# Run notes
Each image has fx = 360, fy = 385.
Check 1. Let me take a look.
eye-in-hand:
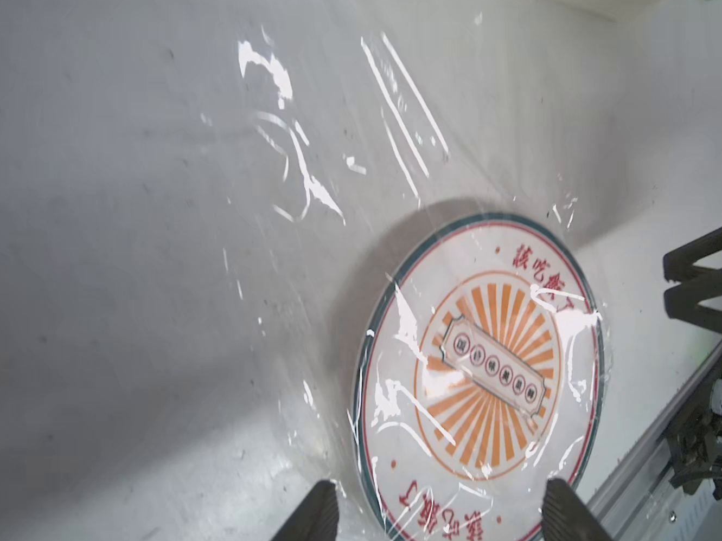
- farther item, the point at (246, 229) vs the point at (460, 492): The point at (460, 492)
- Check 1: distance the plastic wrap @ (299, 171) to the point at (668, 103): 0.39 meters
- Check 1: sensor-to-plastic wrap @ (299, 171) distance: 0.17 meters
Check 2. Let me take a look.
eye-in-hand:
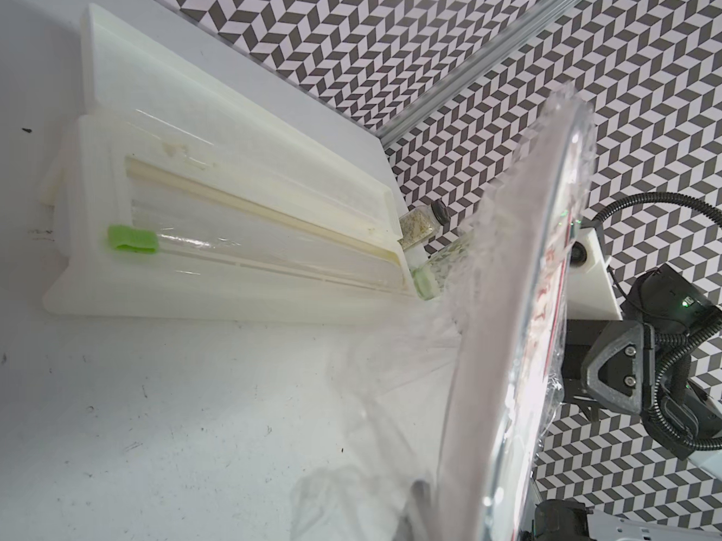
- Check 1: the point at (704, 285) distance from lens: 0.17 meters
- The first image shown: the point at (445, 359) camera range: 0.19 meters
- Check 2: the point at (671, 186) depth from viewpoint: 0.60 meters
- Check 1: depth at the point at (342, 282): 0.18 meters
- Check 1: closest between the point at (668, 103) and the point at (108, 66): The point at (108, 66)
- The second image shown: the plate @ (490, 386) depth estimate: 0.08 meters
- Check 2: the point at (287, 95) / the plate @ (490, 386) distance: 0.65 meters
